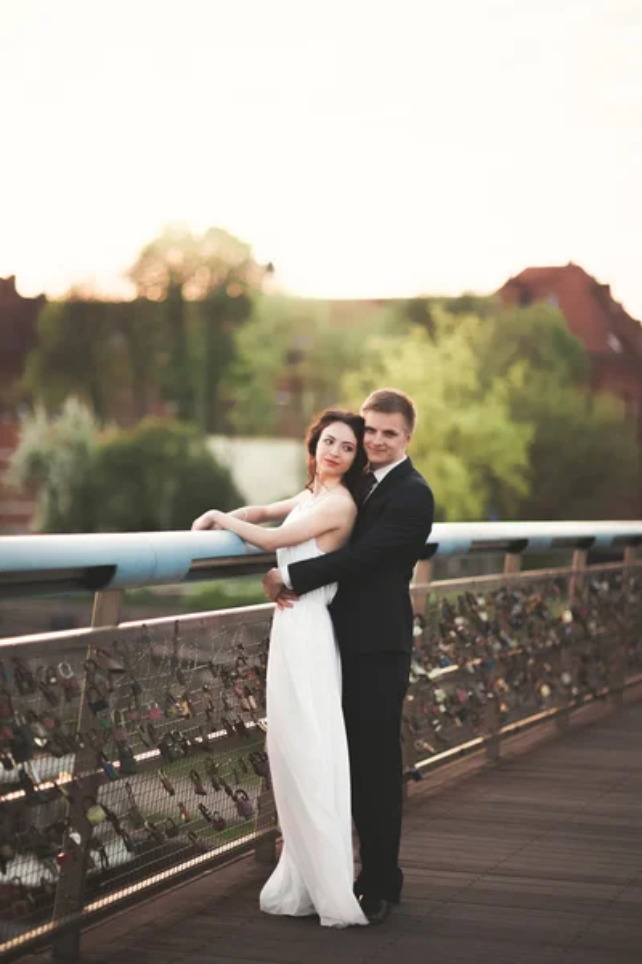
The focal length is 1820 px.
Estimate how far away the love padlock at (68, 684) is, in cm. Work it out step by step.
Opposite edges: (62, 661), (72, 700)
Real size ≈ 10.9 cm
Size in pixels = √((72 - 62)² + (700 - 661)²) = 40 px
Distance = focal length × real size / size in pixels = 1820 × 10.9 / 40 = 495.9 cm
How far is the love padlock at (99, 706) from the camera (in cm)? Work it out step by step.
Opposite edges: (95, 688), (103, 727)
Real size ≈ 11.4 cm
Size in pixels = √((103 - 95)² + (727 - 688)²) = 40 px
Distance = focal length × real size / size in pixels = 1820 × 11.4 / 40 = 518.7 cm
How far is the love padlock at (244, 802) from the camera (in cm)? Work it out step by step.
Opposite edges: (237, 788), (249, 819)
Real size ≈ 11.6 cm
Size in pixels = √((249 - 237)² + (819 - 788)²) = 33 px
Distance = focal length × real size / size in pixels = 1820 × 11.6 / 33 = 639.8 cm
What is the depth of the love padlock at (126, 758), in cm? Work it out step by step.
Opposite edges: (123, 741), (128, 775)
Real size ≈ 10.1 cm
Size in pixels = √((128 - 123)² + (775 - 741)²) = 34 px
Distance = focal length × real size / size in pixels = 1820 × 10.1 / 34 = 540.6 cm
